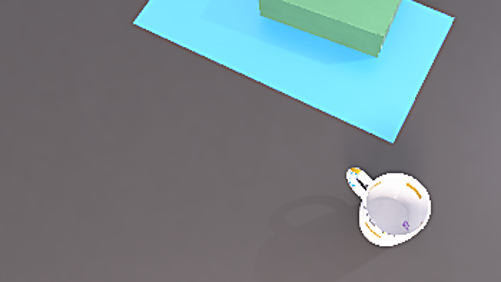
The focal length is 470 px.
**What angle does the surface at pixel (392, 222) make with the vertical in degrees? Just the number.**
90

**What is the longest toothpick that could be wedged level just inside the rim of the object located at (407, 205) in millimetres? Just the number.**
67

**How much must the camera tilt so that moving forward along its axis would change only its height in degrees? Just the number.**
24

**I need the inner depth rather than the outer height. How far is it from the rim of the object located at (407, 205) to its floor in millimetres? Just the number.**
67

